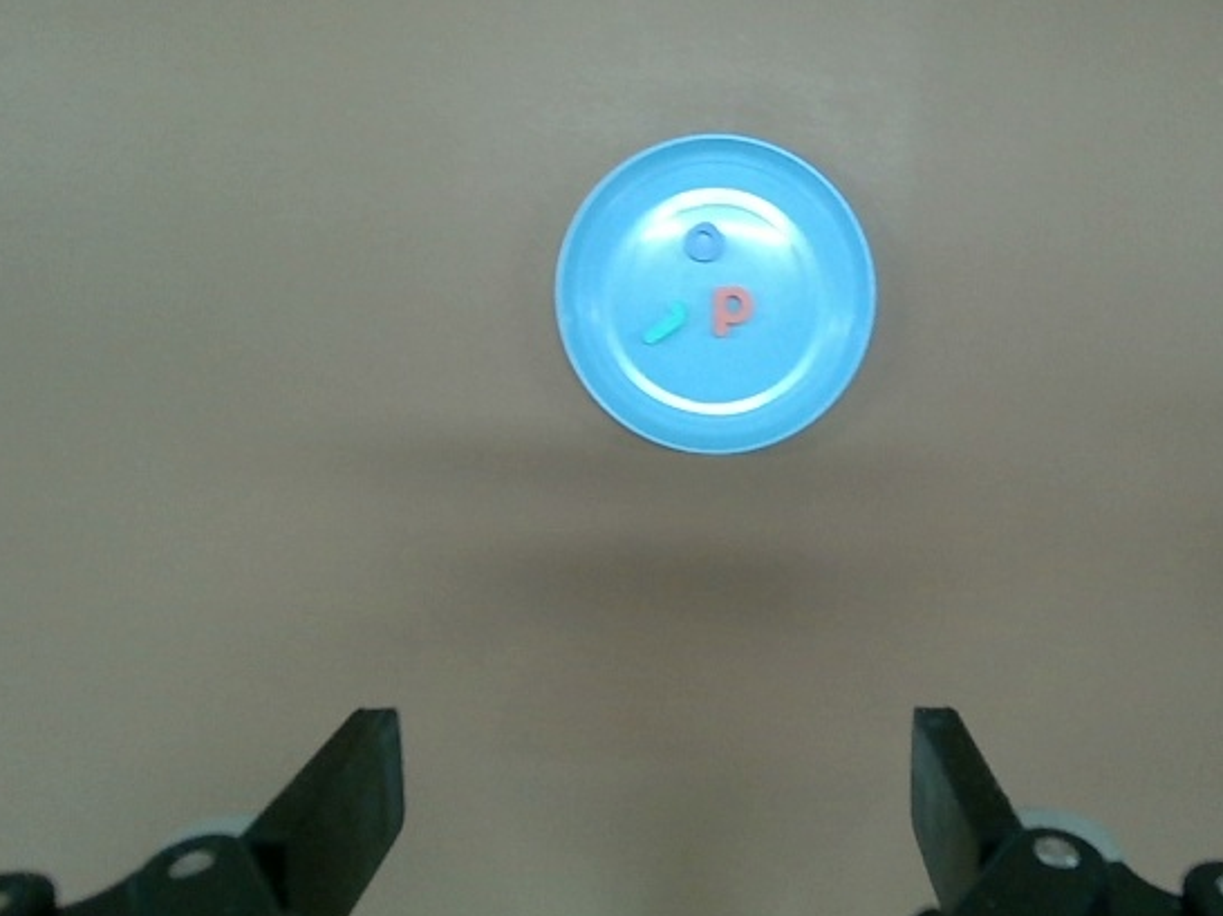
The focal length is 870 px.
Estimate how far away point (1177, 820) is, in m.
0.622
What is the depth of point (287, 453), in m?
0.565
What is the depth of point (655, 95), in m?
0.541
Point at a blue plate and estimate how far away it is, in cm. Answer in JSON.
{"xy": [778, 377], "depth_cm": 56.1}
